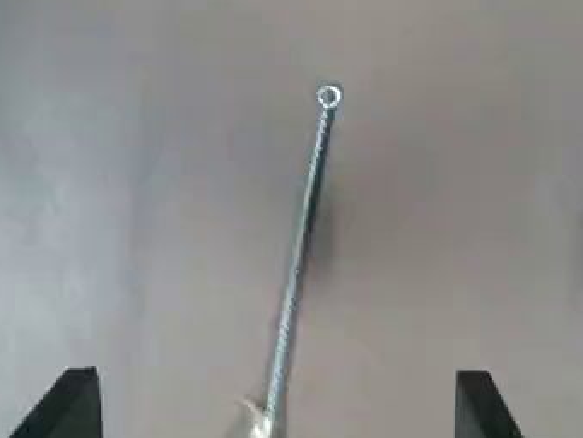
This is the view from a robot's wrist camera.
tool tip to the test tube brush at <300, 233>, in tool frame 0.003 m right, then 0.024 m up, then 0.047 m forward.
